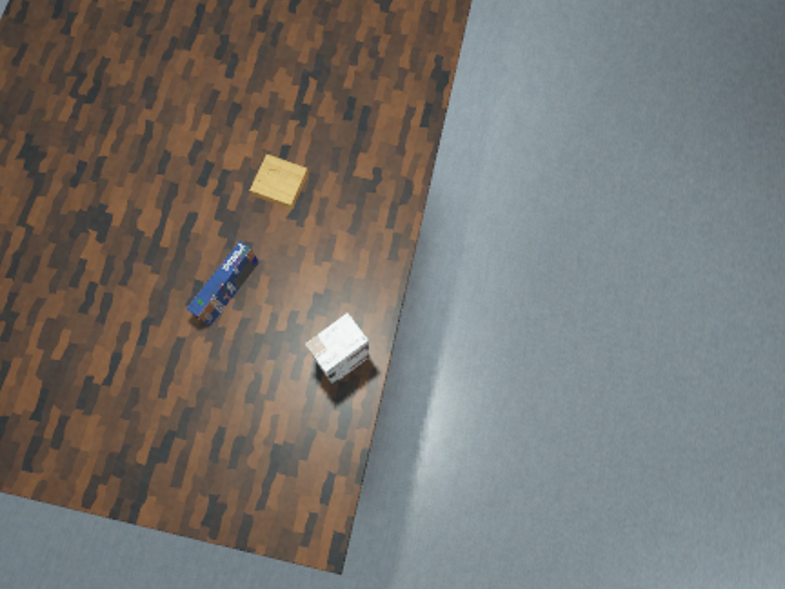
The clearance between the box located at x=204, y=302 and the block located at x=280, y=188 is 4.4 in.
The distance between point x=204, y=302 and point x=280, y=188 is 10.5 in.
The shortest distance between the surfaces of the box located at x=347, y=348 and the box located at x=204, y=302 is 7.6 in.
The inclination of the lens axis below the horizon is 76 degrees.
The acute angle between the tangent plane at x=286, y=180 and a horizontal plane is 2 degrees.
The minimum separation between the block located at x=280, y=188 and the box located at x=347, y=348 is 10.4 in.
